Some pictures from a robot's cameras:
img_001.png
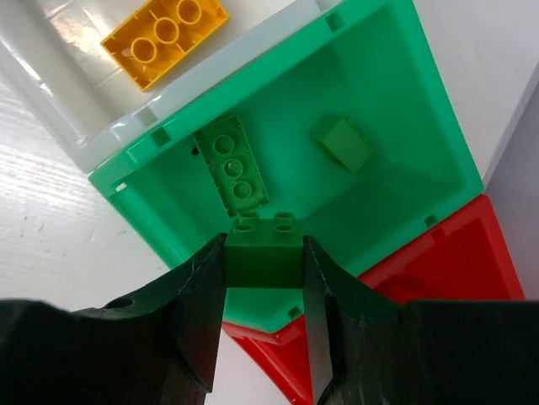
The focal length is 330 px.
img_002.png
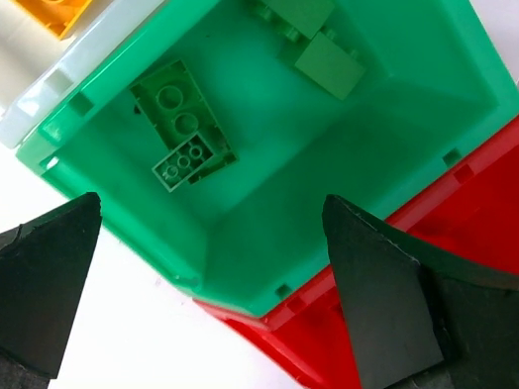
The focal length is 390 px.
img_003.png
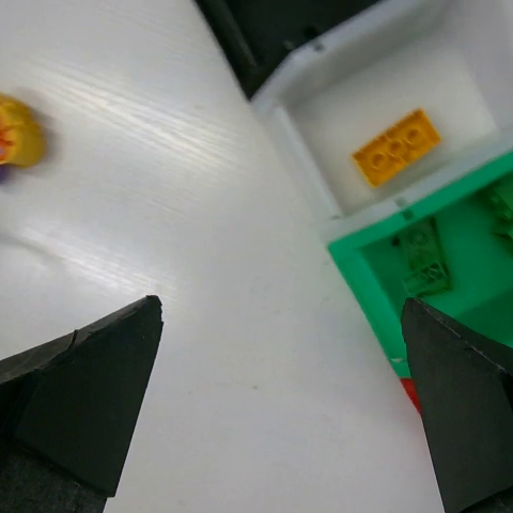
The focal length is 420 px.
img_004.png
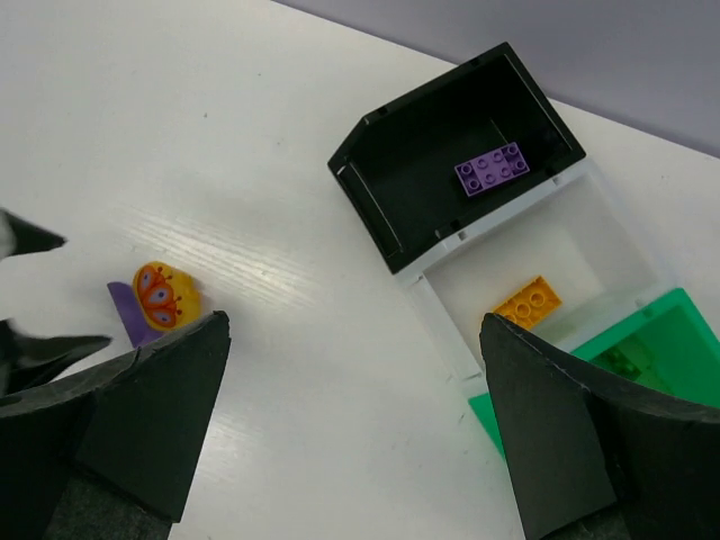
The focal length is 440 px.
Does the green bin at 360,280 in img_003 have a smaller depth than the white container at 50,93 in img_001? nope
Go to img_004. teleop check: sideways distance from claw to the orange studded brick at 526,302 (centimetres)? right: 14.4 centimetres
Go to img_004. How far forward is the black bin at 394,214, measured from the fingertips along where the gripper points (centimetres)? 22.6 centimetres
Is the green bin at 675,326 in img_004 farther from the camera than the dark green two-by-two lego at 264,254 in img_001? yep
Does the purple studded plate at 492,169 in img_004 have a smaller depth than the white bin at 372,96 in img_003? nope
